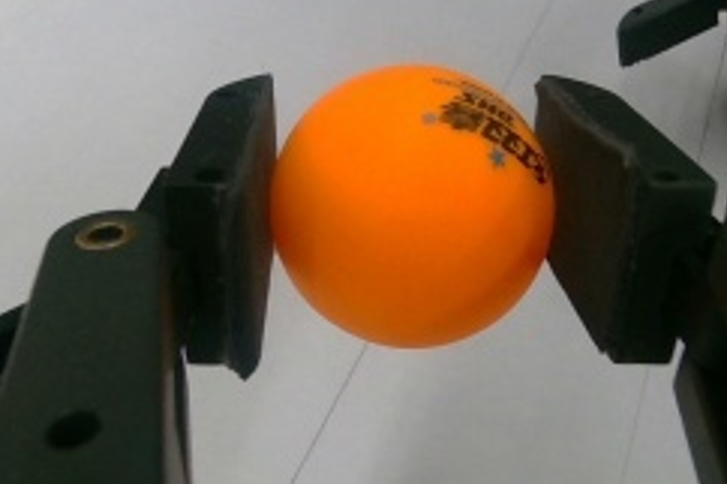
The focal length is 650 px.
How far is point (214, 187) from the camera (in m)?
0.081
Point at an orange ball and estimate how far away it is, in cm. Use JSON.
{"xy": [413, 184], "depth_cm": 9.1}
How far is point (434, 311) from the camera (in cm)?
9.4
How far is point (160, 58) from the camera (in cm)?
30.3
